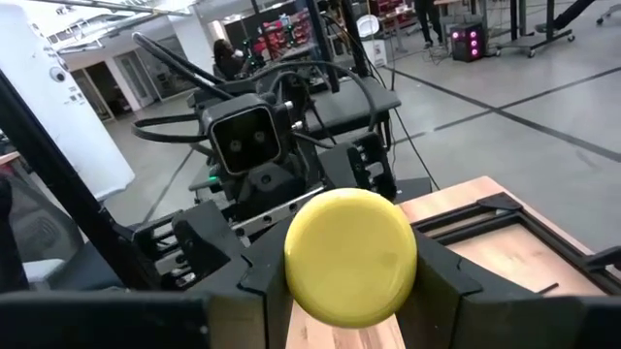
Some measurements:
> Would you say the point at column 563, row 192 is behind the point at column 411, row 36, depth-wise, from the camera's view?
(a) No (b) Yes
(a)
